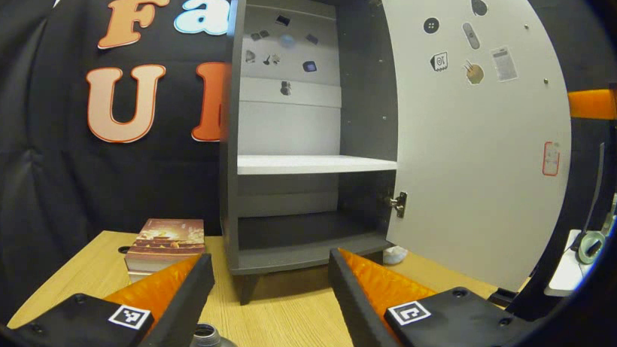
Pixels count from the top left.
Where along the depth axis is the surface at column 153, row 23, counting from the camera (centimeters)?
56.7
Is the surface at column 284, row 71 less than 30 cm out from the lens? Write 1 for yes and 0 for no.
0
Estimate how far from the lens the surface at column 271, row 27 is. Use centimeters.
60.0
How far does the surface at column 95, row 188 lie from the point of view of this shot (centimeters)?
59.5
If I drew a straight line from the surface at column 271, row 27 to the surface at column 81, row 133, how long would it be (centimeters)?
77.1
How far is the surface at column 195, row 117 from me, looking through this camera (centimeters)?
68.5
